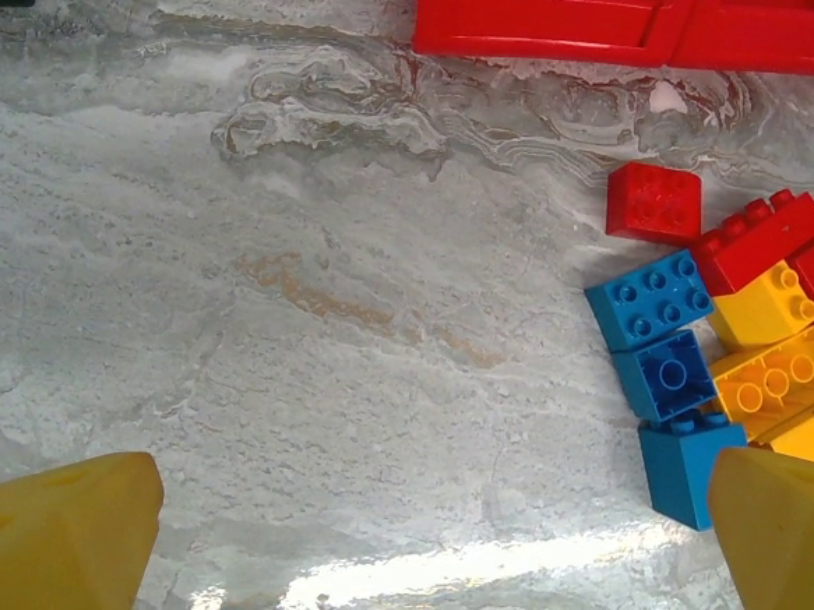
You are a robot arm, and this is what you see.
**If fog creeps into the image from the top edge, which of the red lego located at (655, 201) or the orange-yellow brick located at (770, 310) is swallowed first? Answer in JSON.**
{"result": "the red lego"}

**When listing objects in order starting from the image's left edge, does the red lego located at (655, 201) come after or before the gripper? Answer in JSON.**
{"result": "after"}

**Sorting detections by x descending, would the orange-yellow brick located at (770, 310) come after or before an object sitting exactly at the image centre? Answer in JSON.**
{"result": "before"}

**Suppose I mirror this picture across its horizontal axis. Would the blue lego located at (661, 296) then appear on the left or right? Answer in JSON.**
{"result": "right"}

